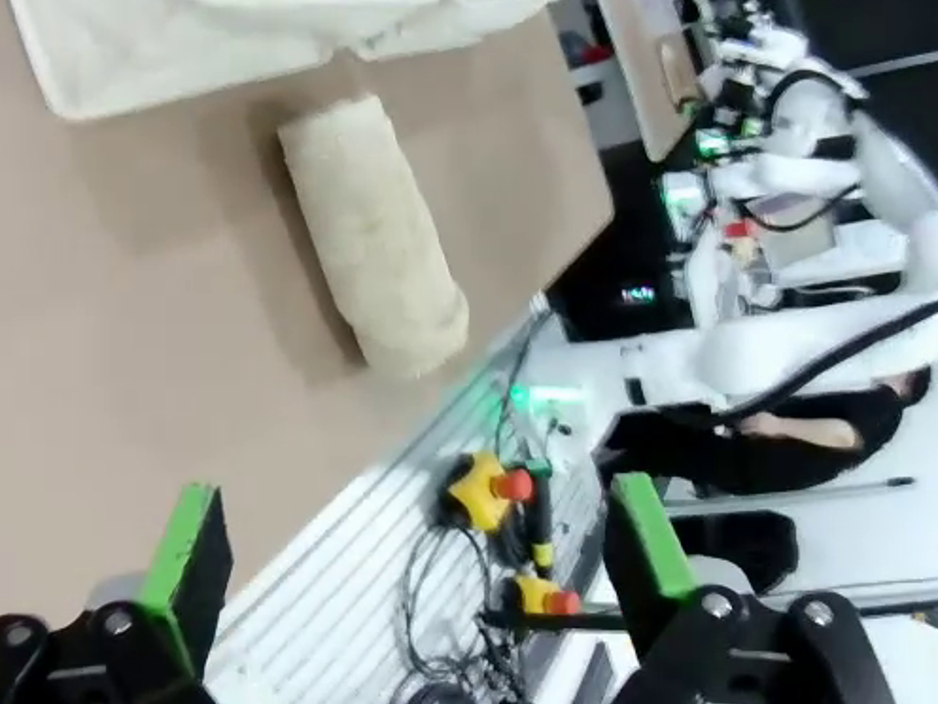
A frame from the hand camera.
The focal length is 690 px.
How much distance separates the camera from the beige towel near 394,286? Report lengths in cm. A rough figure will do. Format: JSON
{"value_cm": 49}

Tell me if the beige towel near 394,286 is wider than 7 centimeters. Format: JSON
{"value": true}

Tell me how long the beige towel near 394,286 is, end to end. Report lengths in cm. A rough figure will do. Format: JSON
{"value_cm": 20}

